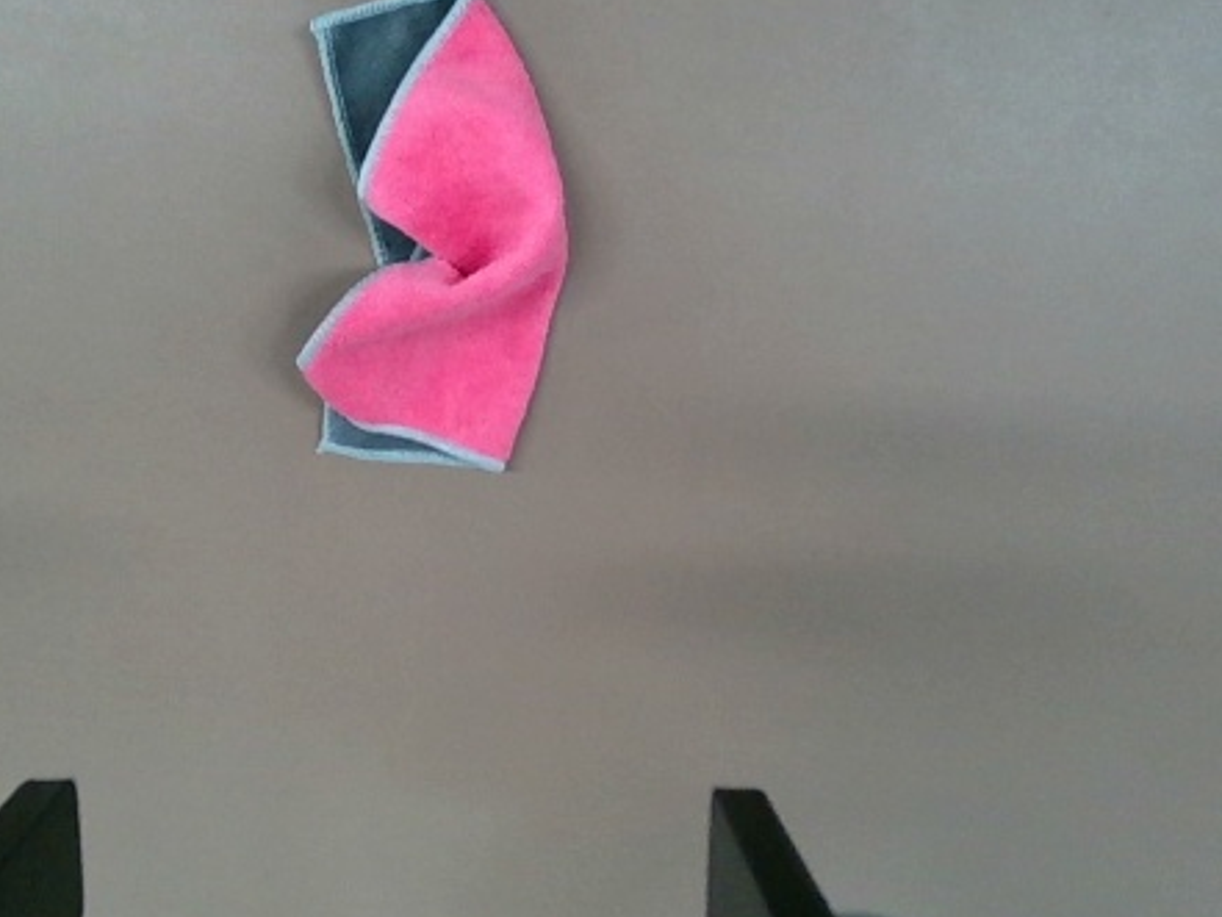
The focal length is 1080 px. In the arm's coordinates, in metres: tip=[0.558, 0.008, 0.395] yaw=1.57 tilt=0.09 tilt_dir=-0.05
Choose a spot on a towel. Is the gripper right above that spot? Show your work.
Towel: at (422, 361)
Going straight down, the gripper lands at: (449, 380)
Gap right in the picture ≈ -0.013 m
Gap up in the picture ≈ 0.011 m
Picture right, in the arm's axes = (cos(yaw), sin(yaw)) = (cos(1.57), sin(1.57)) = (0.001, 1.000)
Picture up, in the arm's axes = (-sin(yaw), cos(yaw)) = (-1.000, 0.001)
Move = gap right × picture right + gap up × picture up = -0.013 × (0.001, 1.000) + 0.011 × (-1.000, 0.001) = (-0.011, -0.013) m
Target = tip + move = (0.558, 0.008) + (-0.011, -0.013) = (0.547, -0.005) m
Distance to move = √((-0.011)² + (-0.013)²) = 0.017 m
Lined up (within 0.02 m)? 0.017 < 0.02, so yes
